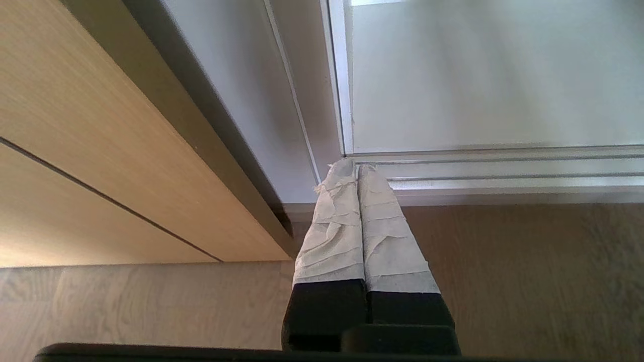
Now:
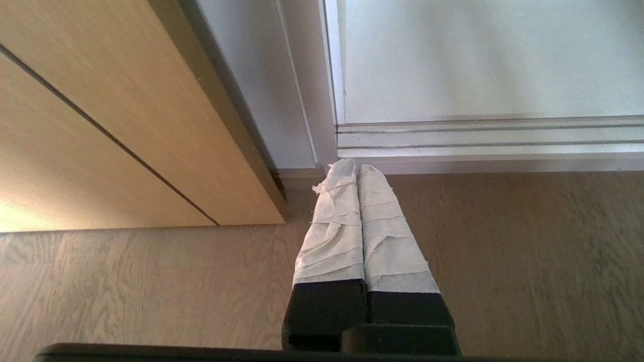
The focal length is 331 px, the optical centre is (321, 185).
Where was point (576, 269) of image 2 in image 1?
[603, 312]
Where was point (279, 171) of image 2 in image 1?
[285, 205]
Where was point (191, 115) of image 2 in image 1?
[190, 178]
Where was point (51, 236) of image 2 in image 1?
[50, 272]
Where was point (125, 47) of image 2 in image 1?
[113, 122]
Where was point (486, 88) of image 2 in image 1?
[502, 114]
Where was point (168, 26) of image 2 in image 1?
[161, 102]
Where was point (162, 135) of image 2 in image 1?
[160, 194]
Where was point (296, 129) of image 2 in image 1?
[303, 168]
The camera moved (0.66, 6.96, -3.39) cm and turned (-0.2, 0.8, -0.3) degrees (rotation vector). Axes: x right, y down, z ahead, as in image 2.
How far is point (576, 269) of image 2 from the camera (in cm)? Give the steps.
Same point in image 1: (603, 312)
Lens distortion: small
Corrected for the turn = (603, 312) rotated by (0.2, -0.8, 0.3) degrees = (594, 311)
Parallax in y = 311 - 269 = 42 px
Pixels from centre = 311 - 185 = 126 px
Depth = (focal length * move down - pixels from centre * move ahead) / parallax = (331 * 6.96 - 126 * (-3.39)) / 42 = (2303.76 - (-427.14)) / 42 = 2730.9 / 42 = 65.0 cm
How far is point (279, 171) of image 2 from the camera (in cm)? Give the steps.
Same point in image 1: (285, 205)
Lens distortion: small
Corrected for the turn = (285, 205) rotated by (0.2, -0.8, 0.3) degrees = (280, 204)
Parallax in y = 204 - 171 = 33 px
Pixels from centre = 204 - 185 = 19 px
Depth = (focal length * move down - pixels from centre * move ahead) / parallax = (331 * 6.96 - 19 * (-3.39)) / 33 = (2303.76 - (-64.41)) / 33 = 2368.17 / 33 = 71.8 cm
